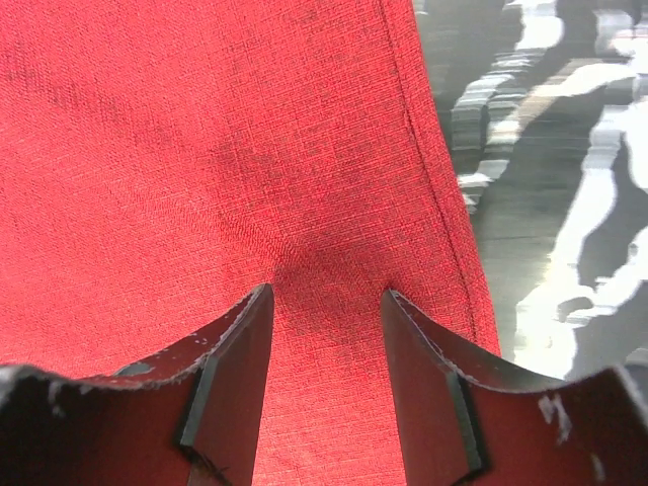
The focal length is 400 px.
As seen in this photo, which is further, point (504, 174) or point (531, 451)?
point (504, 174)

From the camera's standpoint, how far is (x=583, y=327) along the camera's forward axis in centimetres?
14.5

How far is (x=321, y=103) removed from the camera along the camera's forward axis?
13.9 cm

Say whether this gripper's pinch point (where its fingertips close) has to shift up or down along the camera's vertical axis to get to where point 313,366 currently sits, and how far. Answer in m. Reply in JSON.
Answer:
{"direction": "down", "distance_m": 0.029}

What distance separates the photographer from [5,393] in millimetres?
33

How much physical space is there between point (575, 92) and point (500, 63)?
2.7 centimetres

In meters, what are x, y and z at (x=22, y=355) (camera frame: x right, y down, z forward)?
(-0.138, 0.049, 0.177)

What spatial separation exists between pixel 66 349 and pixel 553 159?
211 mm

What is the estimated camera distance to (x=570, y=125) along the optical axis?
0.435ft

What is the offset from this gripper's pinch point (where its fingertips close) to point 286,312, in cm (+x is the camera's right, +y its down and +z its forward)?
(-1.5, 0.7, 1.0)

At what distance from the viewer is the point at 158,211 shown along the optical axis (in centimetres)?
15.5

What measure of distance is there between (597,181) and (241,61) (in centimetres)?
13.1

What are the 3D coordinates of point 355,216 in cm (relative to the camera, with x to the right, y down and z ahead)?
(1.0, -1.1, 14.6)

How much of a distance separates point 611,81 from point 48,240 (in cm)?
21.9

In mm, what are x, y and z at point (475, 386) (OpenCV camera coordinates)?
(23, 21, 61)

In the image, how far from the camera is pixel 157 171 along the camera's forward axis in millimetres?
152

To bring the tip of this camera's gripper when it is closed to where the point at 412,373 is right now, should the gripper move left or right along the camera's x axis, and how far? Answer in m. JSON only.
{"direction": "right", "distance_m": 0.022}

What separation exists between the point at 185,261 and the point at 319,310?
2.25 inches

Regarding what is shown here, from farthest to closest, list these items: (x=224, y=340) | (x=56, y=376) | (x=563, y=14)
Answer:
(x=563, y=14), (x=224, y=340), (x=56, y=376)

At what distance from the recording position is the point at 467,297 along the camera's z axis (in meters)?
0.148

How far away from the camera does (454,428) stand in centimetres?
6.2

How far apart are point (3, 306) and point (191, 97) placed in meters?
0.127

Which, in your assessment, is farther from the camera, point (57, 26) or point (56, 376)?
point (57, 26)

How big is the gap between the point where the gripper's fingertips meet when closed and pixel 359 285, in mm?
15

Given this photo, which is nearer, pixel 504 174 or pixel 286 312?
pixel 504 174

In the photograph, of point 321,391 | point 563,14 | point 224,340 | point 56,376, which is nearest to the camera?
point 56,376

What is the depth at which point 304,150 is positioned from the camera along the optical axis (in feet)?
0.470
